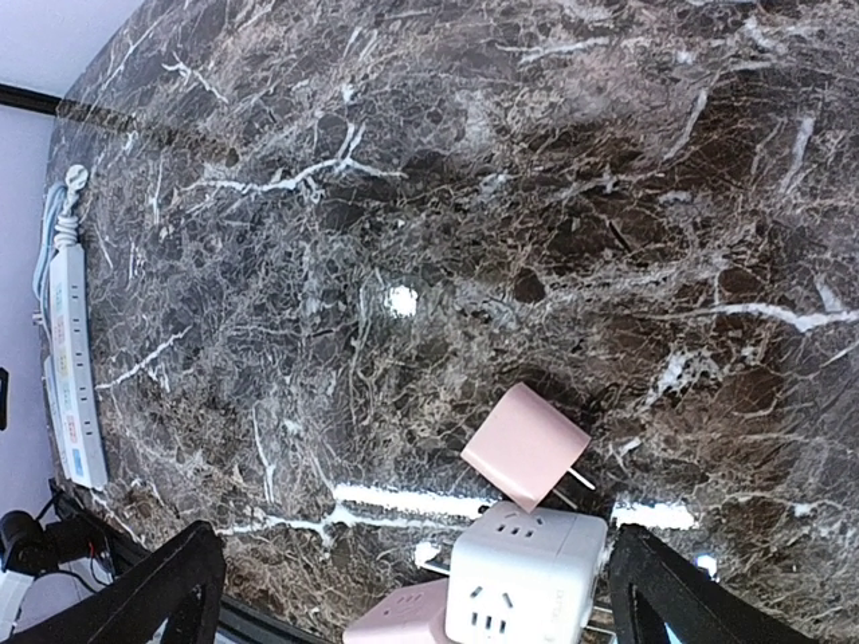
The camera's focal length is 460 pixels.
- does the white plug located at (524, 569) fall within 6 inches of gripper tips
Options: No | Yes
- Yes
